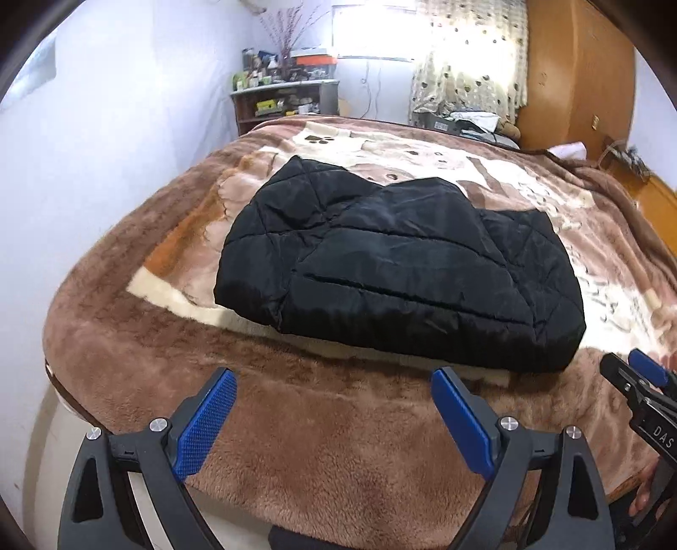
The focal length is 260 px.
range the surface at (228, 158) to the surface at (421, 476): 815 mm.
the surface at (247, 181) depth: 538 mm.
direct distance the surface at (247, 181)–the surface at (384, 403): 537 mm.
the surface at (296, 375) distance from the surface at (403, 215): 221 mm.
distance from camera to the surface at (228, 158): 639 mm.
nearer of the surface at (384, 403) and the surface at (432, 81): The surface at (384, 403).
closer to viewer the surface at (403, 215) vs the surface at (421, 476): The surface at (421, 476).
